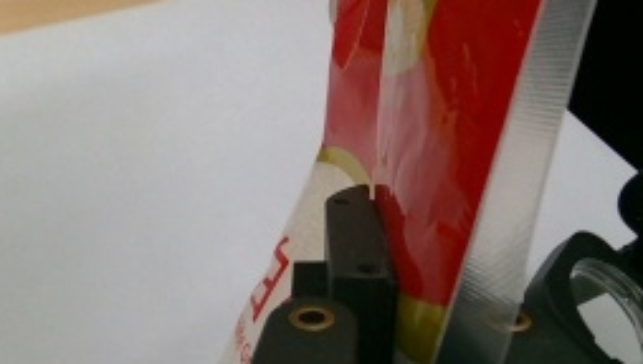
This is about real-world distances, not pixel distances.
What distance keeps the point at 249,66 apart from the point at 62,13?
0.380ft

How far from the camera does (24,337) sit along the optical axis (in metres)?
0.208

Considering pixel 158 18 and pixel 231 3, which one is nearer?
pixel 158 18

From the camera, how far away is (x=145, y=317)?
23.4 centimetres

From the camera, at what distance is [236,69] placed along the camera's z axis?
36.3 centimetres

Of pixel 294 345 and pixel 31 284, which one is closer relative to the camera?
pixel 294 345

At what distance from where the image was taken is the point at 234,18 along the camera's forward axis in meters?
0.393

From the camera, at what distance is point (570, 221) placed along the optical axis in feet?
1.370

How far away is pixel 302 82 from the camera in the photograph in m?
0.384

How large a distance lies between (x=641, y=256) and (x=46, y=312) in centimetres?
27.7

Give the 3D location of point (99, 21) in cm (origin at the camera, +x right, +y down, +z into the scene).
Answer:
(-13.2, -9.5, 33.5)

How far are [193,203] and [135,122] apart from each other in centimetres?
5.8

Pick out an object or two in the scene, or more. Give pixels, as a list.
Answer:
- bag [441, 99]

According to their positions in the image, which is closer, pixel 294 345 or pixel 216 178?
pixel 294 345

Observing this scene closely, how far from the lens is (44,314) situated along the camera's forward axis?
217 mm

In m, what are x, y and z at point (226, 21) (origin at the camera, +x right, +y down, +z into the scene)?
(-0.066, -0.110, 0.388)

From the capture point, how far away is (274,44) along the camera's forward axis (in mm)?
396

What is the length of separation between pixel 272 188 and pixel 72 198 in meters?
0.105
